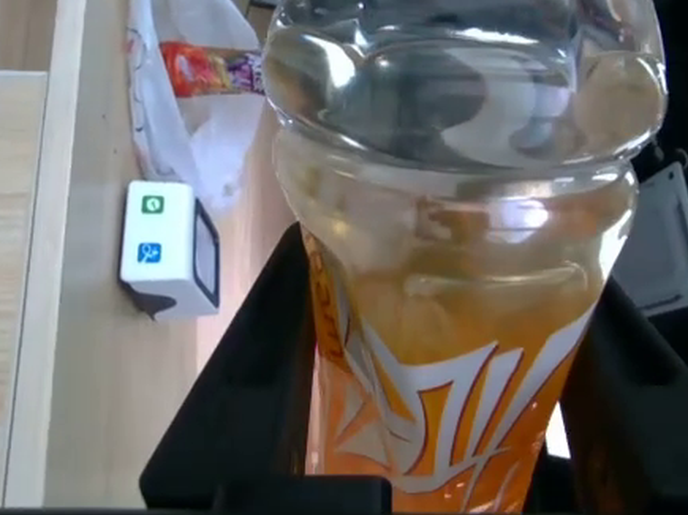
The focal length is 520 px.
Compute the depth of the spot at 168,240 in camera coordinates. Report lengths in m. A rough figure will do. 0.45 metres.
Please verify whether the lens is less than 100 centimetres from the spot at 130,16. Yes.
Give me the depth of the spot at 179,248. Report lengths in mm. 454 millimetres.
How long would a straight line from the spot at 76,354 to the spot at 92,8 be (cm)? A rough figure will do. 26 centimetres.
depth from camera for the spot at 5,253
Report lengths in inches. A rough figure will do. 13 inches.
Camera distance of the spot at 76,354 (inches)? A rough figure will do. 14 inches.
